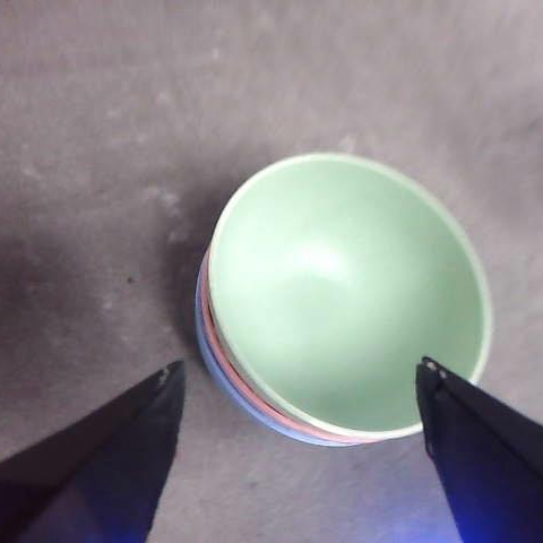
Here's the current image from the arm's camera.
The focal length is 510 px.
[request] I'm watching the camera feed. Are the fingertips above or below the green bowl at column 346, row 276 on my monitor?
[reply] The fingertips appear below the green bowl at column 346, row 276 in the photo.
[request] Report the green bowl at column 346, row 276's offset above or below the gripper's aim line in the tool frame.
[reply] Go 2 inches down.
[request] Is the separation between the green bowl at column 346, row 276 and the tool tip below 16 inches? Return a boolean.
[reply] True
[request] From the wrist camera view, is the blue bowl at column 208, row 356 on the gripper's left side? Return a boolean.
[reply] True
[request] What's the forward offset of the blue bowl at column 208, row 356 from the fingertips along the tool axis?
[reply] The blue bowl at column 208, row 356: 5 inches.
